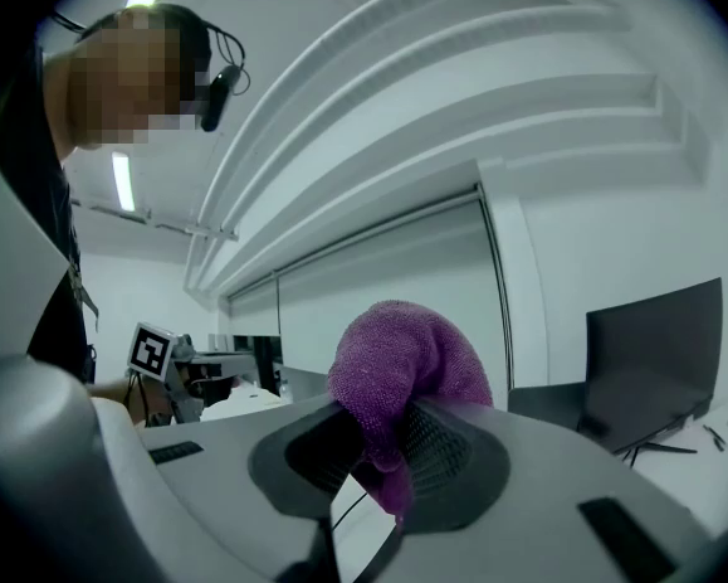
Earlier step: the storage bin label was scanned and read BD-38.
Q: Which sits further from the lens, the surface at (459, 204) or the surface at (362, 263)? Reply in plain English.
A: Of the surface at (362, 263) and the surface at (459, 204), the one with the larger depth is the surface at (362, 263).
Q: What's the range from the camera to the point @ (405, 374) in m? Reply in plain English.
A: The range from the camera to the point @ (405, 374) is 0.085 m.
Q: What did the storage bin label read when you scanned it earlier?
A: The storage bin label read BD-38.
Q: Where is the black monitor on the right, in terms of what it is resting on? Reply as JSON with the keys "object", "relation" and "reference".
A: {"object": "black monitor", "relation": "on", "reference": "white table"}
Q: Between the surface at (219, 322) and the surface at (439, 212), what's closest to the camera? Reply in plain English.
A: In this photo, of the surface at (219, 322) and the surface at (439, 212), the one closer to the camera is the surface at (439, 212).
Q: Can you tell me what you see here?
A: A gripper's two dark pads are pinching a purple textured item, with a person wearing a headset on the left, a black monitor on the right, and a white room with pipes along the ceiling behind.
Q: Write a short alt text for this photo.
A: A robot gripper holds a fuzzy purple item in a white room while a person stands nearby.
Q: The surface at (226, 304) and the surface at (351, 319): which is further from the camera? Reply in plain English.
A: Looking at the surface at (226, 304) and the surface at (351, 319), the one further back is the surface at (226, 304).
